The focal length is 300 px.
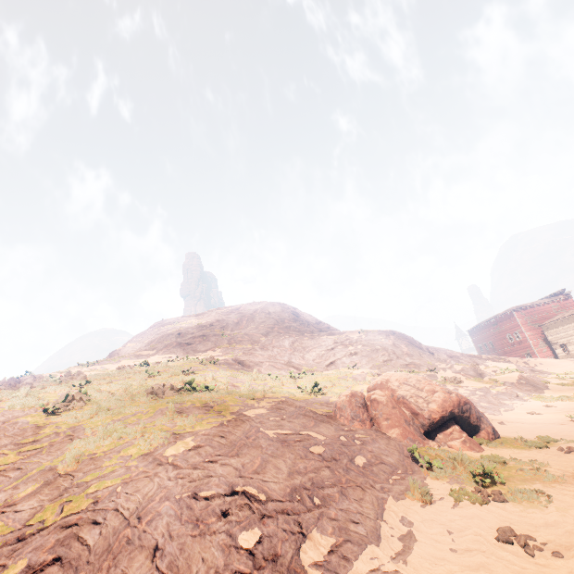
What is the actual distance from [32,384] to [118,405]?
473 centimetres

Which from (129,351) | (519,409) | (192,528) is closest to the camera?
(192,528)

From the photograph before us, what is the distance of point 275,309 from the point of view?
162 ft

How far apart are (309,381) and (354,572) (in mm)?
12842

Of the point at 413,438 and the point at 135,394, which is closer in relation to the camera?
the point at 413,438

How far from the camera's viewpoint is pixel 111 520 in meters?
4.78

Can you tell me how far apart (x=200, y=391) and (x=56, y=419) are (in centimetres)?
442

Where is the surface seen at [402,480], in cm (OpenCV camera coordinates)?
(274, 466, 709)

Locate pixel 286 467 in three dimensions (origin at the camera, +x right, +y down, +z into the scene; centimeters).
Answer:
(-1, 410, 667)

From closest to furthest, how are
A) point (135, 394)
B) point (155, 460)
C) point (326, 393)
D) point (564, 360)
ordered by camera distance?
1. point (155, 460)
2. point (135, 394)
3. point (326, 393)
4. point (564, 360)

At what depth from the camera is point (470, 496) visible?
633 cm

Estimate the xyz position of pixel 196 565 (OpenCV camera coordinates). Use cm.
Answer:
(-134, 414, 439)

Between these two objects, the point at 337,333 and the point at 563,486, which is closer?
the point at 563,486

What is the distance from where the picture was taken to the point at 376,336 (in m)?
34.9

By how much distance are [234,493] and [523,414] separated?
15.6 meters

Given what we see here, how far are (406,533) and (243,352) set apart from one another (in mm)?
25203

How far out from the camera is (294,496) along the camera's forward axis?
19.2ft

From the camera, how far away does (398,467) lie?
7.65 metres

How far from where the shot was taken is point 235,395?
1104cm

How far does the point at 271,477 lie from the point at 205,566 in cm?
207

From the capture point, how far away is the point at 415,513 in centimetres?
591

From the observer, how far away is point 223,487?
18.8ft

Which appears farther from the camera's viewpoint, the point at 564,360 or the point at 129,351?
the point at 564,360
